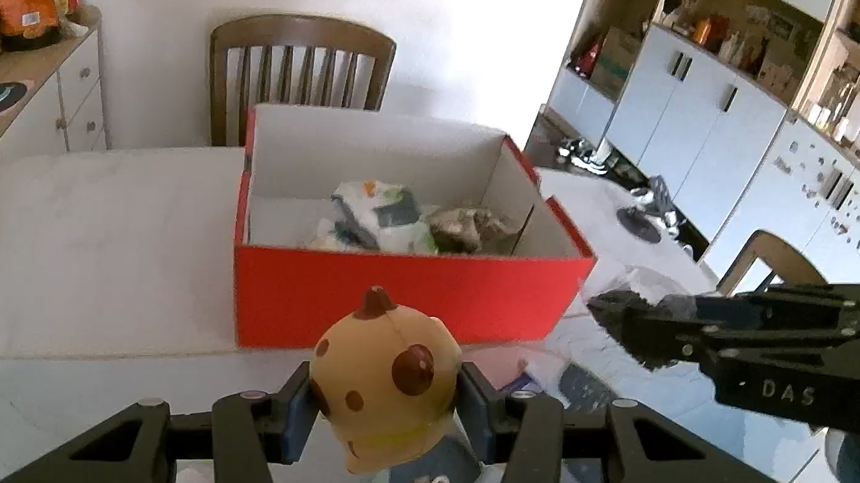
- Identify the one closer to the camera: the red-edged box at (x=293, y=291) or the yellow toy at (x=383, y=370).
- the yellow toy
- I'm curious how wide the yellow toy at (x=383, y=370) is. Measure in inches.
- approximately 1.6 inches
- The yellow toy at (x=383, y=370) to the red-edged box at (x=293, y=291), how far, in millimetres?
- approximately 205 millimetres
